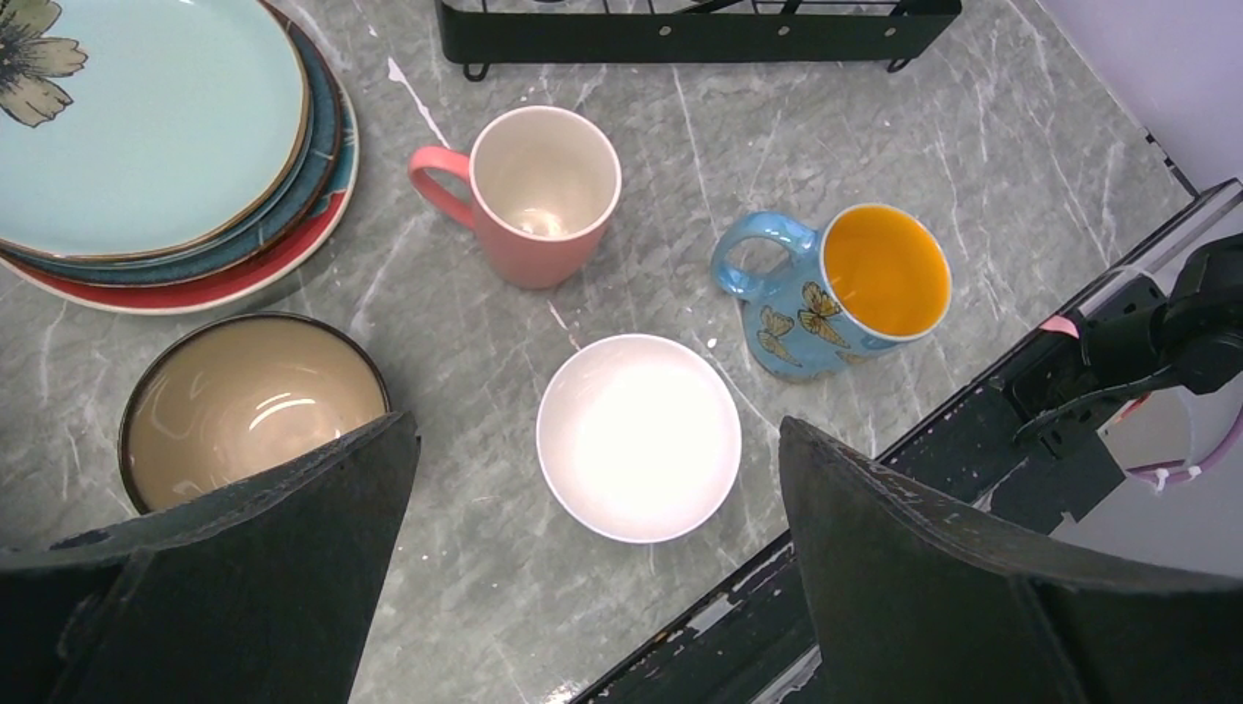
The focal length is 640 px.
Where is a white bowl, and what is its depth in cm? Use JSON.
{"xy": [636, 424], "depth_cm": 39.1}
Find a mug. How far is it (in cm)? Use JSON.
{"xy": [869, 272], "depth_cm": 40.7}
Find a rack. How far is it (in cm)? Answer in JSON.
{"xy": [494, 30], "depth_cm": 41.8}
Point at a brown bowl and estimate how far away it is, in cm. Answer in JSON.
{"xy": [266, 385], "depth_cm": 34.7}
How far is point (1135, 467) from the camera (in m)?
0.50
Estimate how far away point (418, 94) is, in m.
0.45
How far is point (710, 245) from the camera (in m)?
0.47
